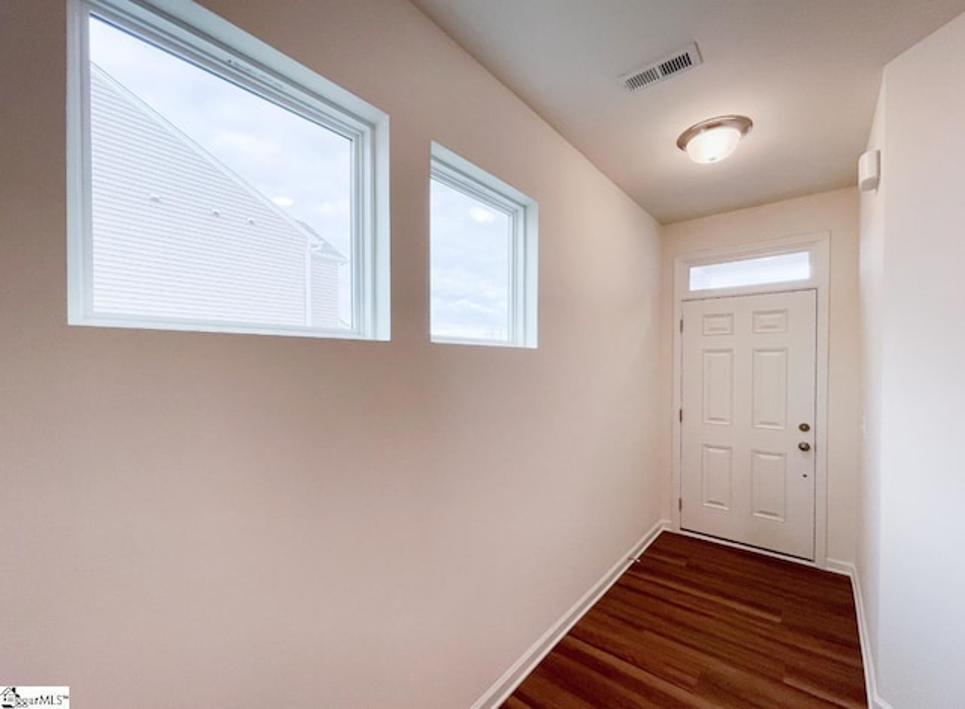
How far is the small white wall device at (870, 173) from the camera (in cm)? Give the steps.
Endpoints: (868, 150), (868, 191)
True size ~ 18.7 cm
Size in the image = 191 - 150 = 41 px
Focal length ~ 400 px
Distance from the camera = focal length * true size / size in the image = 400 * 18.7 / 41 = 182.4 cm
